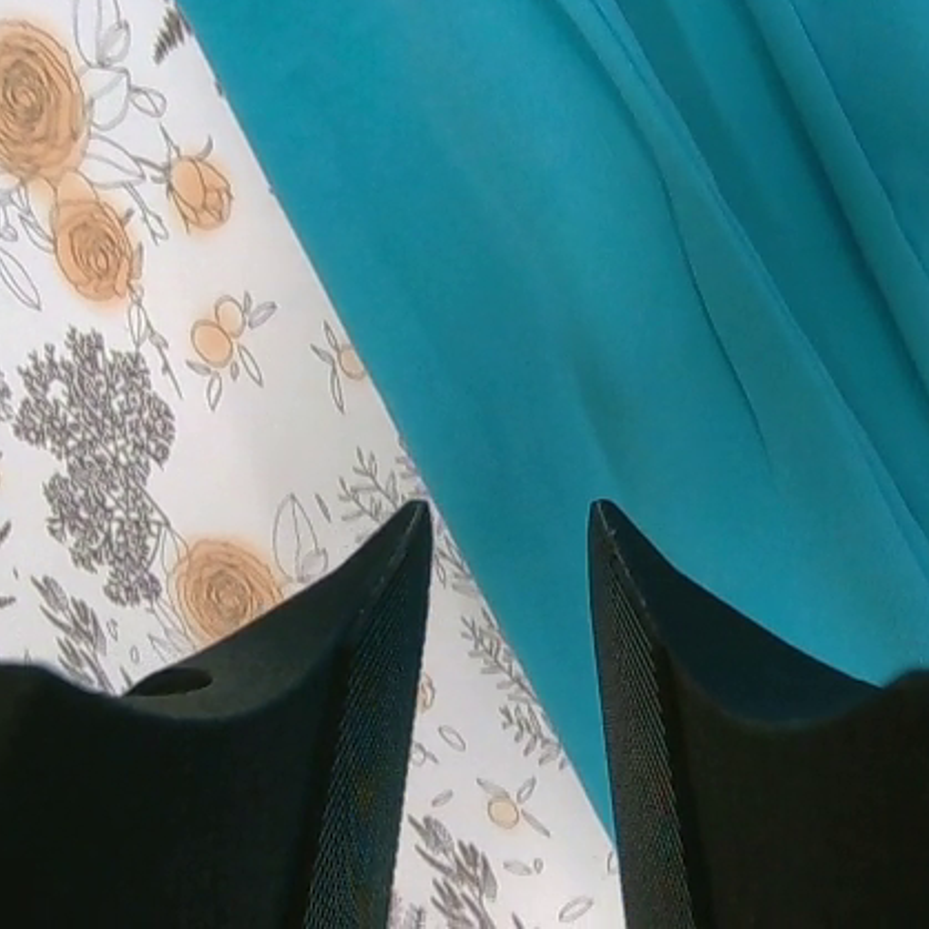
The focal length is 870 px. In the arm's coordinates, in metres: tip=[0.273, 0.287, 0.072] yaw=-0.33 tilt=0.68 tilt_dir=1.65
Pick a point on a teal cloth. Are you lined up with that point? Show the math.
Teal cloth: pixel (768, 207)
Spot straight below the gripper: (580, 437)
Gap right in the image ≈ 0.038 m
Gap up in the image ≈ 0.051 m
Image right, in the arm's axes = (cos(yaw), sin(yaw)) = (cos(-0.33), sin(-0.33)) = (0.946, -0.324)
Image up, in the arm's axes = (-sin(yaw), cos(yaw)) = (0.324, 0.946)
Move = gap right * image right + gap up * image up = 0.038 * (0.946, -0.324) + 0.051 * (0.324, 0.946) = (0.052, 0.036) m
Goal = tip + move = (0.273, 0.287) + (0.052, 0.036) = (0.325, 0.323) m
Distance to move = sqrt(0.052^2 + 0.036^2) = 0.063 m
Lined up (within 0.02 m)? 0.063 >= 0.02, so no
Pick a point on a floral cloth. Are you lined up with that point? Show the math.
Floral cloth: pixel (123, 397)
Spot straight below the gripper: (580, 437)
Gap right in the image ≈ -0.134 m
Gap up in the image ≈ -0.003 m
Image right, in the arm's axes = (cos(yaw), sin(yaw)) = (cos(-0.33), sin(-0.33)) = (0.946, -0.324)
Image up, in the arm's axes = (-sin(yaw), cos(yaw)) = (0.324, 0.946)
Move = gap right * image right + gap up * image up = -0.134 * (0.946, -0.324) + (-0.003) * (0.324, 0.946) = (-0.128, 0.041) m
Goal = tip + move = (0.273, 0.287) + (-0.128, 0.041) = (0.145, 0.328) m
Distance to move = sqrt((-0.128)^2 + 0.041^2) = 0.134 m
Lined up (within 0.02 m)? 0.134 >= 0.02, so no
